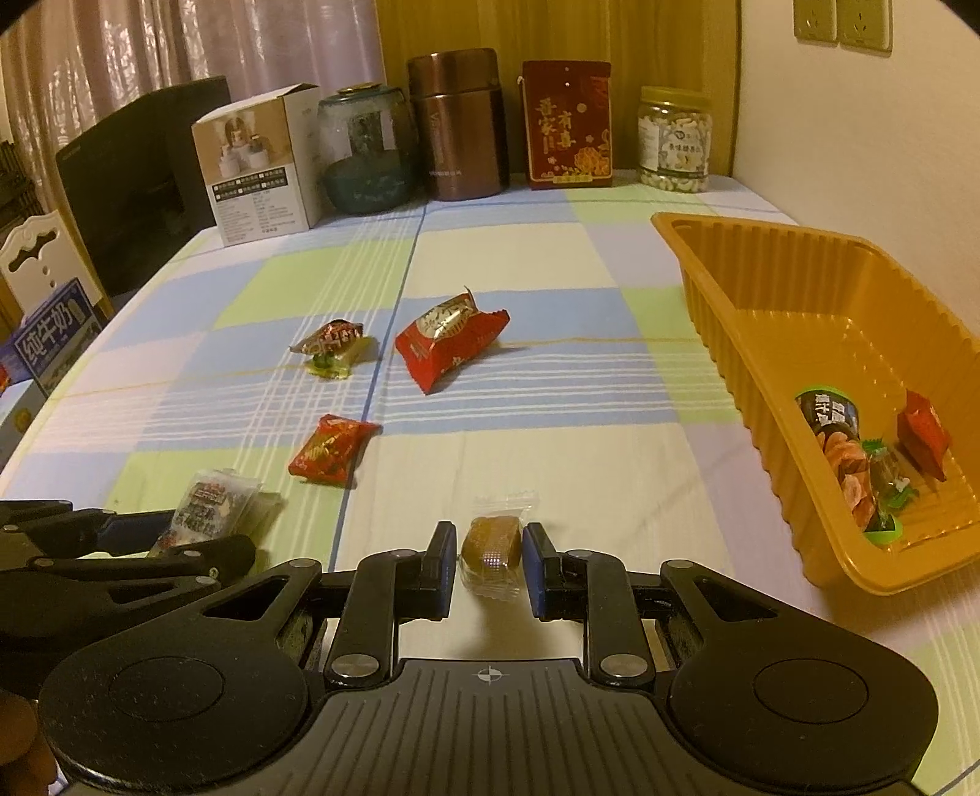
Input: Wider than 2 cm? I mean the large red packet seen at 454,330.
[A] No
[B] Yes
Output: [B] Yes
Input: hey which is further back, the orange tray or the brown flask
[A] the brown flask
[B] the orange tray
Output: [A] the brown flask
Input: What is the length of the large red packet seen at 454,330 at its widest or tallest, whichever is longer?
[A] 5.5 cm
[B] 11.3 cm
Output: [A] 5.5 cm
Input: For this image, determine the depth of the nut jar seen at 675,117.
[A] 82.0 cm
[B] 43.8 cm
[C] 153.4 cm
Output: [B] 43.8 cm
